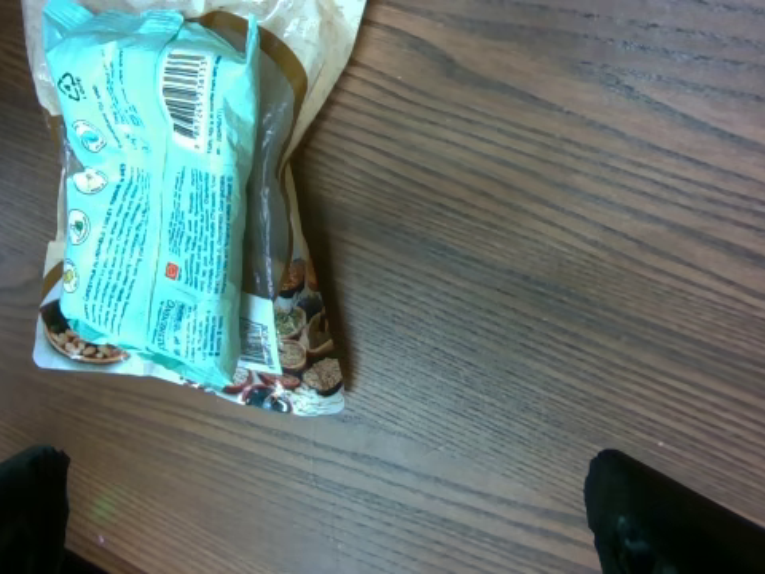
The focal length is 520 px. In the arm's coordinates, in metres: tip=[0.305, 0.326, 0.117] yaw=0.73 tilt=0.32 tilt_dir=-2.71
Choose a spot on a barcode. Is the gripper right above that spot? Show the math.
Barcode: pixel (193, 88)
Going straight down, the gripper lands at: (435, 275)
Gap right in the picture ≈ -0.066 m
Gap up in the picture ≈ 0.069 m
Picture right, in the arm's axes = (cos(yaw), sin(yaw)) = (cos(0.73), sin(0.73)) = (0.745, 0.667)
Picture up, in the arm's axes = (-sin(yaw), cos(yaw)) = (-0.667, 0.745)
Move = gap right · picture right + gap up · picture up = -0.066 · (0.745, 0.667) + 0.069 · (-0.667, 0.745) = (-0.095, 0.007) m
Target = tip + move = (0.305, 0.326) + (-0.095, 0.007) = (0.210, 0.333) m
Length of the move = √((-0.095)² + 0.007²) = 0.095 m
Lined up (within 0.02 m)? 0.095 ≥ 0.02, so no
